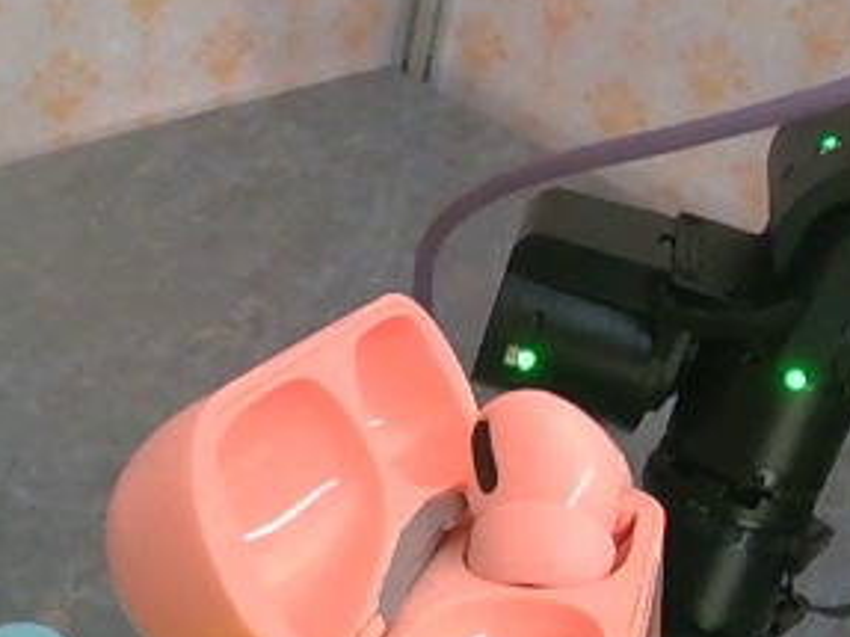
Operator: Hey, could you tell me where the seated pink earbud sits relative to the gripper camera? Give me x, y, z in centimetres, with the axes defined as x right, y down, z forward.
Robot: (0.9, 1.2, 10.5)
